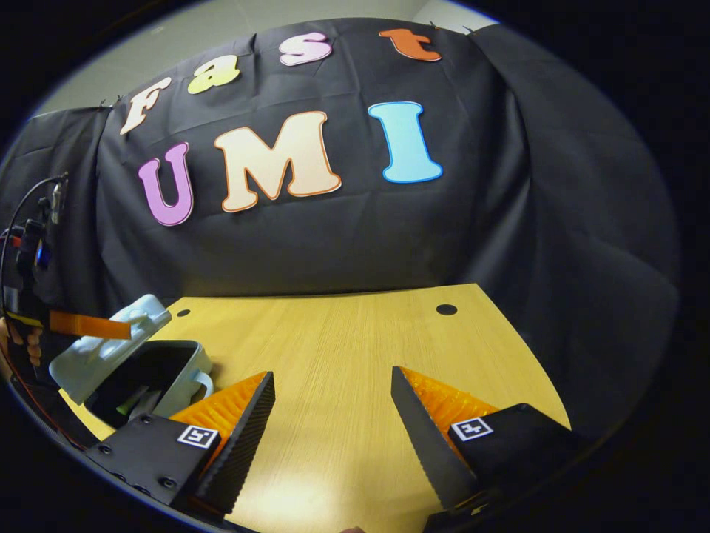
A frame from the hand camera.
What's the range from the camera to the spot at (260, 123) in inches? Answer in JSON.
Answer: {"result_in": 21.6}
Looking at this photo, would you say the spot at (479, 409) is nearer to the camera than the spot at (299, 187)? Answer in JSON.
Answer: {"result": true}
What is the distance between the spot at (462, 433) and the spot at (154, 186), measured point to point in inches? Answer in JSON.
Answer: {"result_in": 38.1}
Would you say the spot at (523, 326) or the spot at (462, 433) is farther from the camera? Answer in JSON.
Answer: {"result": "spot at (523, 326)"}
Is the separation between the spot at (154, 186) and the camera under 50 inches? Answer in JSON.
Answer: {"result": true}
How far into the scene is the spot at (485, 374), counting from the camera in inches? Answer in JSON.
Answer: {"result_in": 14.4}
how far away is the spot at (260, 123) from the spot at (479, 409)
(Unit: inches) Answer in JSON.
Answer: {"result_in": 32.0}
